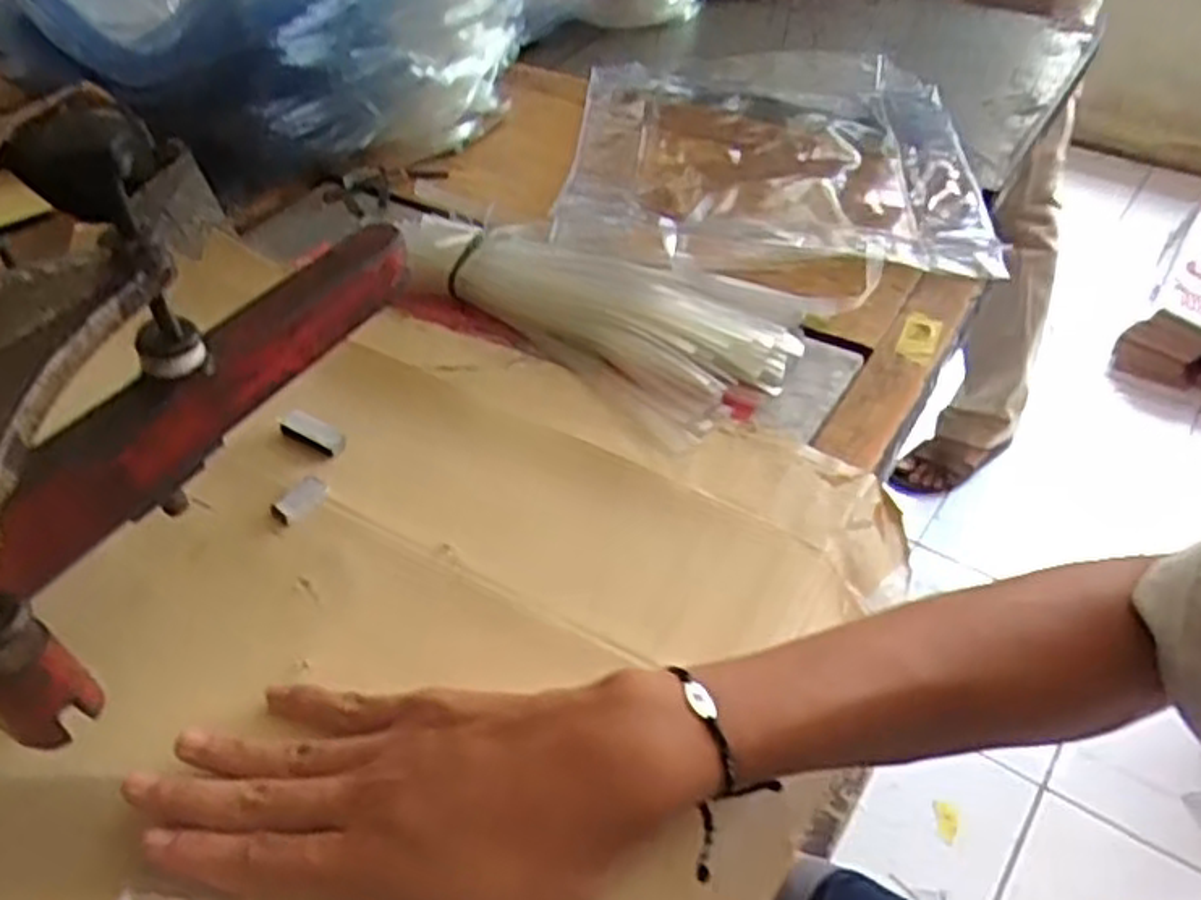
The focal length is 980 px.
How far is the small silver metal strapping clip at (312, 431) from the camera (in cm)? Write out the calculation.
Opposite edges: (282, 417), (343, 448)
Real size ≈ 3.4 cm
Apparent size = √((343 - 282)² + (448 - 417)²) = 68 px
Distance = focal length · real size / apparent size = 980 · 3.4 / 68 = 49.0 cm
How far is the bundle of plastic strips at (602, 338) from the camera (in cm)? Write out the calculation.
Opposite edges: (402, 223), (754, 403)
Real size ≈ 22.5 cm
Apparent size = √((754 - 402)² + (403 - 223)²) = 395 px
Distance = focal length · real size / apparent size = 980 · 22.5 / 395 = 55.8 cm
